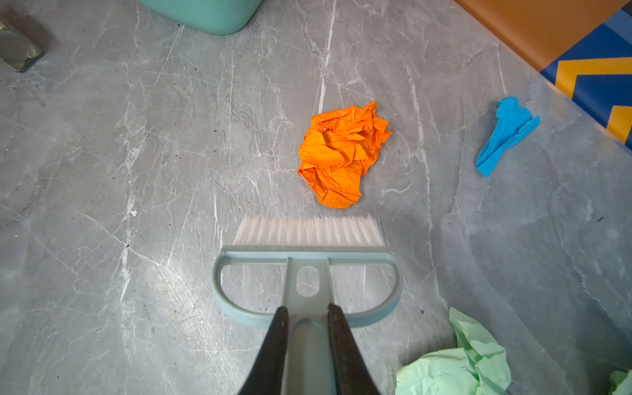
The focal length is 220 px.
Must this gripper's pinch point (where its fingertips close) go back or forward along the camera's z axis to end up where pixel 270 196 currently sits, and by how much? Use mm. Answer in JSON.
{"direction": "forward", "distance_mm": 162}

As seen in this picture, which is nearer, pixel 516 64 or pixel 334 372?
pixel 334 372

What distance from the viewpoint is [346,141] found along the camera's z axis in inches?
10.19

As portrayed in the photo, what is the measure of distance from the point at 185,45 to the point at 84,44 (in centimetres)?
14.1

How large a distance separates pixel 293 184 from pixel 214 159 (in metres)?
0.10

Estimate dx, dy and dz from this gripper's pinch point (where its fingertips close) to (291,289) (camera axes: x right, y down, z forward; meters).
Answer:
(-0.006, -0.010, 0.002)

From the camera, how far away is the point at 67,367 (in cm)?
21.4

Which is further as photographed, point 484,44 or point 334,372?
point 484,44

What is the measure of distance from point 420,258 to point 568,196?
0.19 metres

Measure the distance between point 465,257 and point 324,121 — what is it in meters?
0.21

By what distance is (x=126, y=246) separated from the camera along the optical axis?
24.1cm

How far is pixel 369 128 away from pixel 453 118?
0.12 metres

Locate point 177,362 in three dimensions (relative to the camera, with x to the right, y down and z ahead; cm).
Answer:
(-12.6, 15.7, 21.5)

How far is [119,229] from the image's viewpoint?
0.24 meters

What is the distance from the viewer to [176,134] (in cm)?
27.3

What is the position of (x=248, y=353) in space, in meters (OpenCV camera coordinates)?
(-0.058, 0.150, 0.217)

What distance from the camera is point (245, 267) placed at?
0.774 feet

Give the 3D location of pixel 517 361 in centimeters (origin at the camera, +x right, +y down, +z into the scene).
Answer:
(20.5, 15.7, 21.8)

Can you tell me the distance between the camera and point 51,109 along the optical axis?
0.923 ft

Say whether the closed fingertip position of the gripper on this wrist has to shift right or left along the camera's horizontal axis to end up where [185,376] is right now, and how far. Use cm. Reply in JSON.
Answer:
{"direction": "left", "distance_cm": 11.6}

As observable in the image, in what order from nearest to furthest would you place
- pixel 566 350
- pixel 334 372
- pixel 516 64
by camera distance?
pixel 334 372, pixel 566 350, pixel 516 64

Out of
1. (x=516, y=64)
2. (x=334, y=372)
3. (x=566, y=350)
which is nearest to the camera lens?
(x=334, y=372)

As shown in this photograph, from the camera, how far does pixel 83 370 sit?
0.702 ft

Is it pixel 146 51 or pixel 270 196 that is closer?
pixel 270 196

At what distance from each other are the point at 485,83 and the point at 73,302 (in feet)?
1.76

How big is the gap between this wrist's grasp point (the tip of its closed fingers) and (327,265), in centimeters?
2.5

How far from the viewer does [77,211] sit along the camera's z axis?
0.25 m
